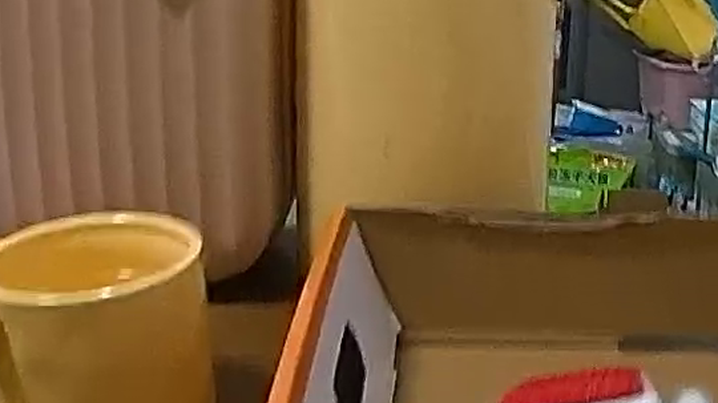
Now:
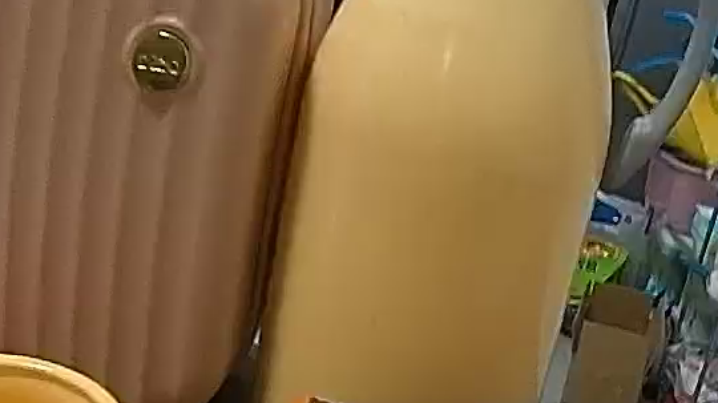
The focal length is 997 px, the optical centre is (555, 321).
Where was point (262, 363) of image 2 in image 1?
[302, 223]
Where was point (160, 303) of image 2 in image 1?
[207, 172]
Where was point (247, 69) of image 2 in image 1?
out of view
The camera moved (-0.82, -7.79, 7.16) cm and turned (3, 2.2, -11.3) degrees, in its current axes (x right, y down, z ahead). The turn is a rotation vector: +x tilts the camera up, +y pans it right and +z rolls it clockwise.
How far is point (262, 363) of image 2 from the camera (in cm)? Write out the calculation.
Match in image 1: (302, 223)
Lens distortion: too large to triangulate
Estimated depth ≈ 45.1 cm
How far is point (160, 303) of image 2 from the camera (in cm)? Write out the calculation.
Match in image 1: (207, 172)
Lens distortion: too large to triangulate
Estimated depth ≈ 40.6 cm
